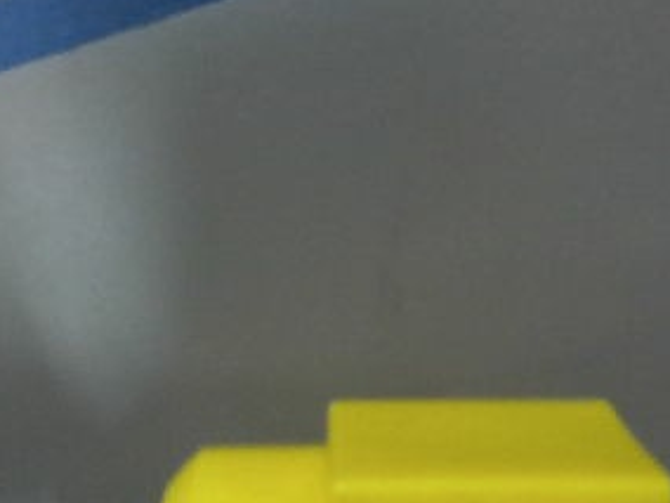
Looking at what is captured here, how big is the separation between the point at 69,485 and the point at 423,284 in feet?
0.206

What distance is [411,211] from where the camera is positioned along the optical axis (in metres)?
0.161

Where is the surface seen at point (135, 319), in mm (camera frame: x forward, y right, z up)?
(164, -30, -10)

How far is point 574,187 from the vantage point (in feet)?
0.527

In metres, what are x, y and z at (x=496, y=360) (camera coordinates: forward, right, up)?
(0.165, 0.024, -0.016)

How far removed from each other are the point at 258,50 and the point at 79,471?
0.070m

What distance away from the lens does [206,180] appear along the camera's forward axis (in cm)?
16.1

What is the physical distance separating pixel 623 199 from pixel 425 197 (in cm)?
2.9

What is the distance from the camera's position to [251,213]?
16.2 cm

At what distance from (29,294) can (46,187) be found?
1.6 centimetres

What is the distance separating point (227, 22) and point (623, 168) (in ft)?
0.201

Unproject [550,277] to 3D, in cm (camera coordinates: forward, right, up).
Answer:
(16.3, 3.2, -0.4)

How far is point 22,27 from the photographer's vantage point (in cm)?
15.7

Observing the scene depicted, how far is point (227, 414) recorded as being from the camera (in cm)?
16.6

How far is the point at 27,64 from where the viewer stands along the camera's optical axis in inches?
6.23

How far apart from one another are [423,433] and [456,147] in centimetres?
4.7

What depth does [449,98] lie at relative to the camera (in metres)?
0.159

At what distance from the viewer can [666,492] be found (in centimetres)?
11.8
